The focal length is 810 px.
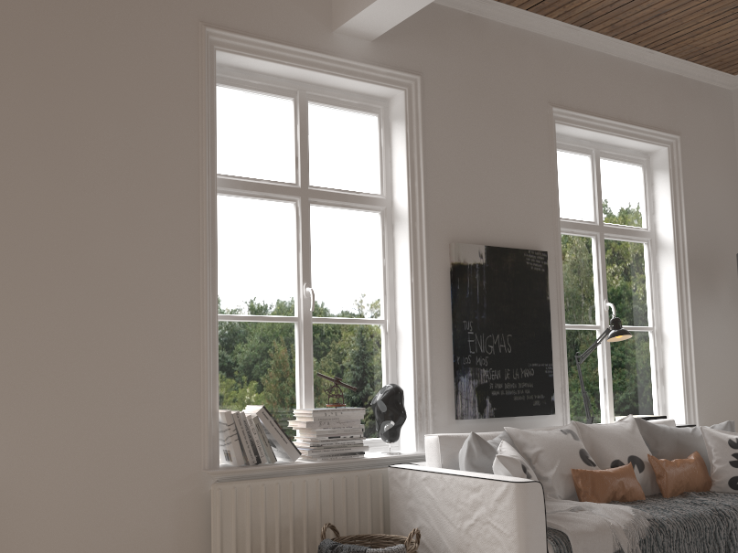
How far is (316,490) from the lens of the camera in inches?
139

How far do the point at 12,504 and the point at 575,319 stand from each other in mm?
3391

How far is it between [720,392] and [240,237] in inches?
137

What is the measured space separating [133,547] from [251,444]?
2.07 ft

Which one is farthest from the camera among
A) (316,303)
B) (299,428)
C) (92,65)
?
(316,303)

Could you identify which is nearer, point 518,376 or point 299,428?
point 299,428

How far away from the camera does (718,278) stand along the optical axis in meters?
5.56

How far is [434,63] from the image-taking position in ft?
14.3

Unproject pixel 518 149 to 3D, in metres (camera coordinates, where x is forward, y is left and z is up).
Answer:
(4.62, -0.83, 0.71)

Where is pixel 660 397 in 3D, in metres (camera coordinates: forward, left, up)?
(5.35, -1.90, -0.79)

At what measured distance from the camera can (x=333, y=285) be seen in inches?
160

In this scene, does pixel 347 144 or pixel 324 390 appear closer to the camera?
pixel 324 390

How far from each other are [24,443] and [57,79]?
1.43m

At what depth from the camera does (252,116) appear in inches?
154

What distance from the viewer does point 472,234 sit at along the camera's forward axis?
4351mm

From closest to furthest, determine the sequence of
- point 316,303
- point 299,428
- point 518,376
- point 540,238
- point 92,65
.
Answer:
1. point 92,65
2. point 299,428
3. point 316,303
4. point 518,376
5. point 540,238

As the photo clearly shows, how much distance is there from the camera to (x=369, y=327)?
13.6ft

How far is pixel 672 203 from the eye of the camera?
5.42 meters

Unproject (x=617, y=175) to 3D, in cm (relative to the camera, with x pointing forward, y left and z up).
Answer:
(542, -163, 66)

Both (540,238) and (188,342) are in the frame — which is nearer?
(188,342)

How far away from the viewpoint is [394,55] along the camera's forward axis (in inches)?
165

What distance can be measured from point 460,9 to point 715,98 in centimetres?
232

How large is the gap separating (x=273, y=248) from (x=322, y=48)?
990 millimetres
